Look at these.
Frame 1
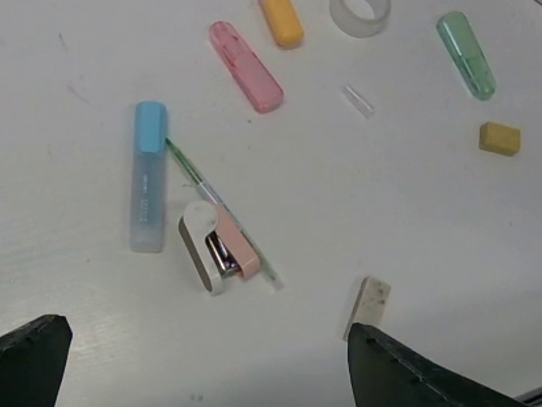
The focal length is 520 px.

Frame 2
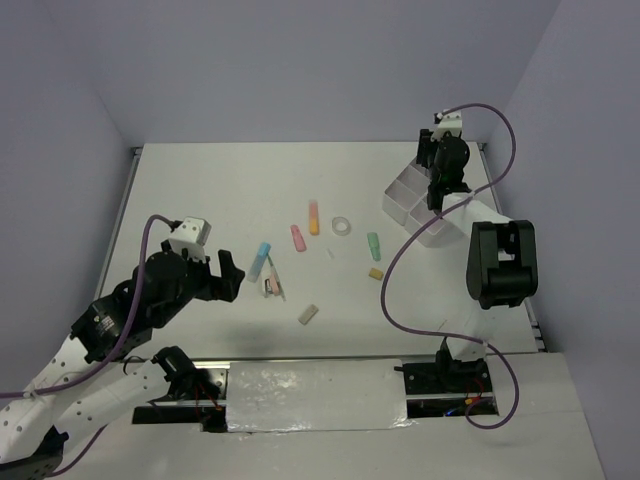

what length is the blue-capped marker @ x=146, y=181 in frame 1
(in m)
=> 0.114 meters.
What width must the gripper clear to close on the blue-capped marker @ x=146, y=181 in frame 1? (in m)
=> 0.025 meters.
